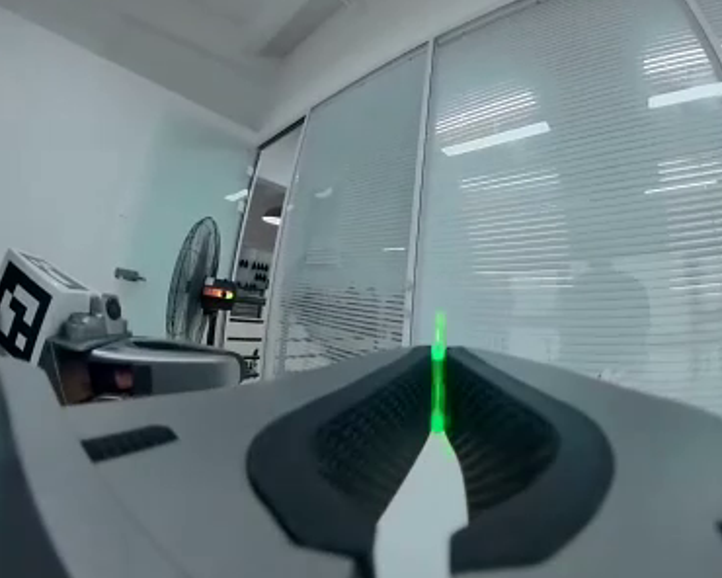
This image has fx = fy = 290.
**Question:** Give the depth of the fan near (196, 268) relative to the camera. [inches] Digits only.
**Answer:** 53.2

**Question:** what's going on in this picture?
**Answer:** it's a view over a grey and black gripper with a bright green line at its middle, in a room with glass partitions, blinds and a standing fan.

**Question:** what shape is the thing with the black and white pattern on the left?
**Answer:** it looks like a cube.

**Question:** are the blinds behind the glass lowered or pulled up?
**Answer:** they're lowered.

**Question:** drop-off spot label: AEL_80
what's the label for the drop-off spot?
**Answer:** the drop-off spot label is AEL_80.

